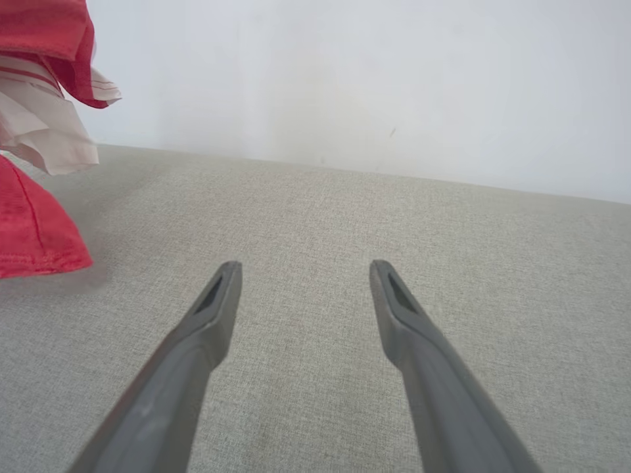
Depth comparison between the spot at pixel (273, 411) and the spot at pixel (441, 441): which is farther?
the spot at pixel (273, 411)
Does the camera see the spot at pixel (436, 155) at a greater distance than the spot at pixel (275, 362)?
yep
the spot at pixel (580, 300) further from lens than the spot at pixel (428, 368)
yep
